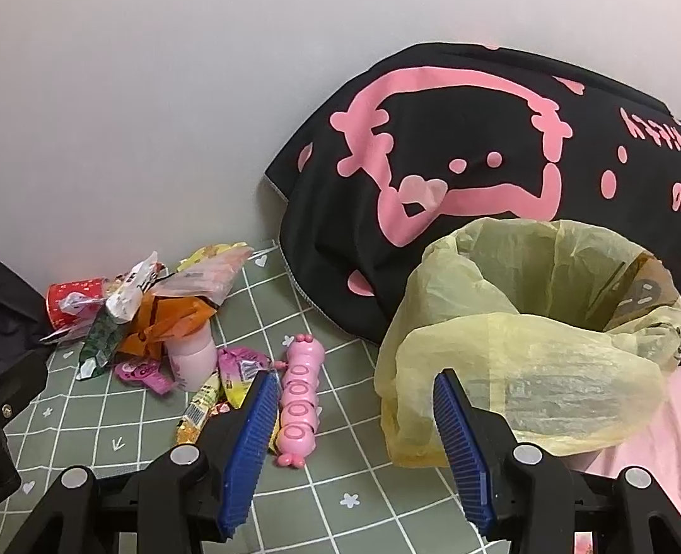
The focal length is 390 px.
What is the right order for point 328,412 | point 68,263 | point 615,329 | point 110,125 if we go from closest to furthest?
1. point 615,329
2. point 328,412
3. point 110,125
4. point 68,263

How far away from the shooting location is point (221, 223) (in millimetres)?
478

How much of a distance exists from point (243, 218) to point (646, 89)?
2.835 feet

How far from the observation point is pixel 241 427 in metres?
0.089

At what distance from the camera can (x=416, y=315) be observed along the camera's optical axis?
0.273 meters

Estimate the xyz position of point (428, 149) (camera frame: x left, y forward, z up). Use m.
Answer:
(-0.096, 0.408, 0.141)

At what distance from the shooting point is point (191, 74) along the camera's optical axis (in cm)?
38.7

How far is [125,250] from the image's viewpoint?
17.75 inches

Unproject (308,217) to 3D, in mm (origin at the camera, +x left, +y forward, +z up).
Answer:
(34, 408, 63)

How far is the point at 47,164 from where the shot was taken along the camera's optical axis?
0.369 meters

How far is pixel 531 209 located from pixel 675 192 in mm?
418

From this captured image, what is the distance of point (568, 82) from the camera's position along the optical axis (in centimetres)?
48.1

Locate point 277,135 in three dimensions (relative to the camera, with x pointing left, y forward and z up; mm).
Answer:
(78, 451, 173)

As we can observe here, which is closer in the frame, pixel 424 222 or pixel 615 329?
pixel 615 329

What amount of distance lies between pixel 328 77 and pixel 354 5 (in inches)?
4.11

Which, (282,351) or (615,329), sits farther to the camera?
(282,351)

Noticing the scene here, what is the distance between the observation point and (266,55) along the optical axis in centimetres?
40.3

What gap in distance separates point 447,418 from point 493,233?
267 millimetres

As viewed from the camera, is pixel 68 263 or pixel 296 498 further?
pixel 68 263

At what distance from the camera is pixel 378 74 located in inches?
16.52

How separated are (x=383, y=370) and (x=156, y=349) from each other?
21.8cm

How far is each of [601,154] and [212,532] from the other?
588 millimetres

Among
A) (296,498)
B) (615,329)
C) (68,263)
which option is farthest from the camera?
(68,263)
